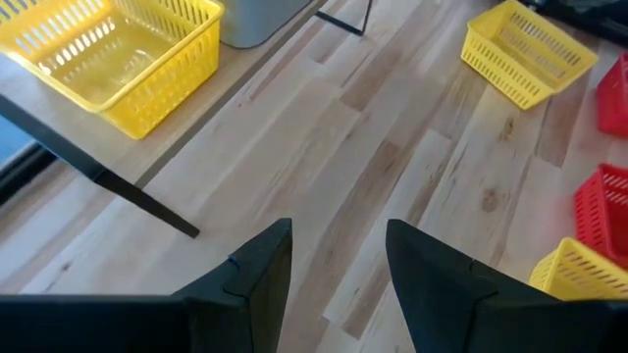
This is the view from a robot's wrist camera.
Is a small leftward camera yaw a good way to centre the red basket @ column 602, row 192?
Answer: no
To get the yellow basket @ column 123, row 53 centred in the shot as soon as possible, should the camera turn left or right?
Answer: left
